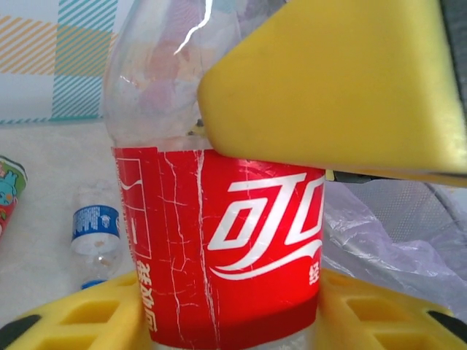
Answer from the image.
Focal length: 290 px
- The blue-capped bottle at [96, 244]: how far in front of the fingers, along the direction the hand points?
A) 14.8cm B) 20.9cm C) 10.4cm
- B) 20.9cm
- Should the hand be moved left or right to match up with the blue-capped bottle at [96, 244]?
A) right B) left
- B) left
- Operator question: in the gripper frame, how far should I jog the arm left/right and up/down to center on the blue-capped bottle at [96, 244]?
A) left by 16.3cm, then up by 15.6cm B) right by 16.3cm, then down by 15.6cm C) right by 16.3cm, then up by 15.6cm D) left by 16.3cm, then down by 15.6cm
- D) left by 16.3cm, then down by 15.6cm
